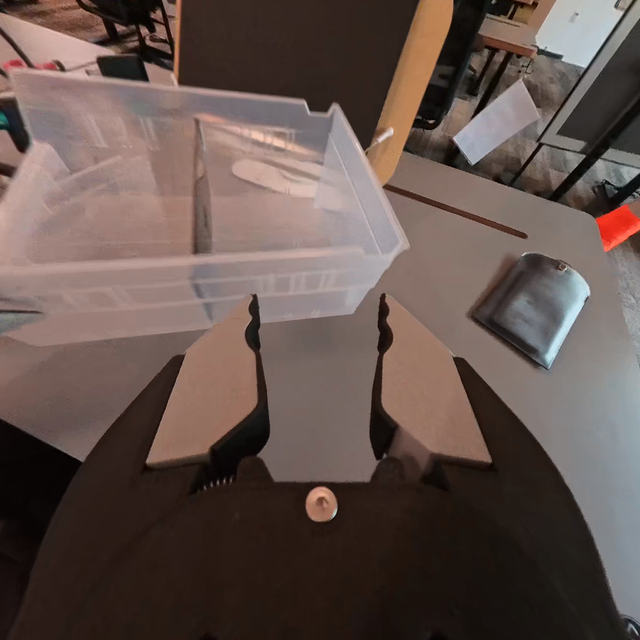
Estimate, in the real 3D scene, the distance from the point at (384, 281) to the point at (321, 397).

About 20.3 centimeters

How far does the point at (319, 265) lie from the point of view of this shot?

About 18.2 centimeters

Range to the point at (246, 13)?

About 33.3 centimeters

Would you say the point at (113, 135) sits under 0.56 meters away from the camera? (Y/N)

Y

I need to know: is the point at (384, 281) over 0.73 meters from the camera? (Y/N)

N

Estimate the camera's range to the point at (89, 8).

About 187.8 centimeters

